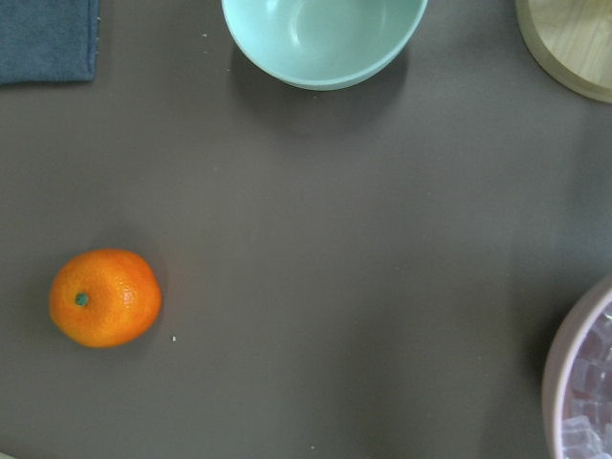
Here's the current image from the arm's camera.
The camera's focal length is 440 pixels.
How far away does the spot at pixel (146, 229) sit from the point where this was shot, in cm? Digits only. 35.5
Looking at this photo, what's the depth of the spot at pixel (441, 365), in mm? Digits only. 312
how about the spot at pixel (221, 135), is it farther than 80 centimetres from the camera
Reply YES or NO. NO
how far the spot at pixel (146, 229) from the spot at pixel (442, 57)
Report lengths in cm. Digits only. 26.1
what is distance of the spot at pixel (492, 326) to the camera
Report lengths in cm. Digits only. 30.7
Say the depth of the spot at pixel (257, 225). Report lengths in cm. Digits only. 34.0
